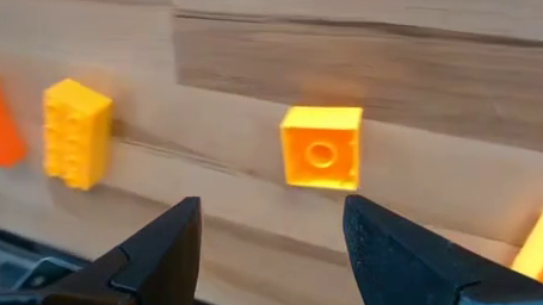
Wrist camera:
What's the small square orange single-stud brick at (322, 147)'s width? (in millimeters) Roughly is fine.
34 millimetres
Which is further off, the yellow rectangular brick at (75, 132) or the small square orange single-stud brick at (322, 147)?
the yellow rectangular brick
